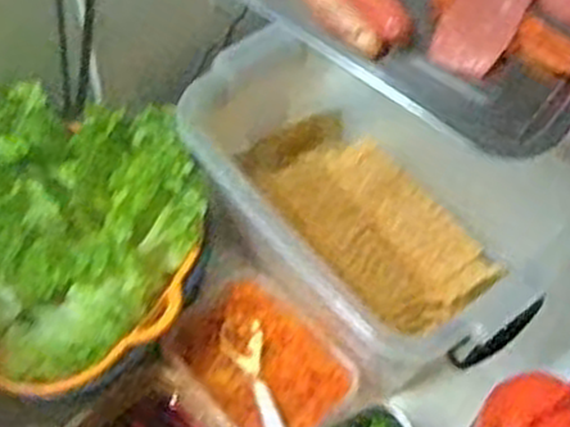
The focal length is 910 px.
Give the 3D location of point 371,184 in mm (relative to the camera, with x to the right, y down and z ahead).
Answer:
(86, -31, 921)

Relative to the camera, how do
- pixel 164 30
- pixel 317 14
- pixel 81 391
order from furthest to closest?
1. pixel 164 30
2. pixel 81 391
3. pixel 317 14

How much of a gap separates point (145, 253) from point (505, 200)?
1.114ft

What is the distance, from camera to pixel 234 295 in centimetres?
85.2

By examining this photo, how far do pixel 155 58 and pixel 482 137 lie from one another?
440mm

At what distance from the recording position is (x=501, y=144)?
1.817ft

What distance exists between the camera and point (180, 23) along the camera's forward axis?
889 mm

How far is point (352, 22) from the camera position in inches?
22.98

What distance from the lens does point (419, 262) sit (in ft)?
2.899

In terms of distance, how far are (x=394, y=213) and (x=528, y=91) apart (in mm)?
346

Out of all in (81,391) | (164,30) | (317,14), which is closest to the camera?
(317,14)

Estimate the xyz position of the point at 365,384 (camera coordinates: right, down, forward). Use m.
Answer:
(0.068, 0.145, 0.794)

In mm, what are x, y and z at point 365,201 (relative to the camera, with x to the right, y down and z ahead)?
(79, -12, 912)

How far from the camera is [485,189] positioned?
0.879m

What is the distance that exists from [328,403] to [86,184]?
0.937 ft

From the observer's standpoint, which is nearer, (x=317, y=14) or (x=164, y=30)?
(x=317, y=14)

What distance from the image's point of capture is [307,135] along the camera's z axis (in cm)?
94.0

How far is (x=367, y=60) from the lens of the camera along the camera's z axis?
59.2 centimetres

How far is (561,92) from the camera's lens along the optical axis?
567 millimetres

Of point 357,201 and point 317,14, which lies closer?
point 317,14

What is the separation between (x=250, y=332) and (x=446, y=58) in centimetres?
36.3

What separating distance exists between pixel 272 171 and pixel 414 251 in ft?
0.530
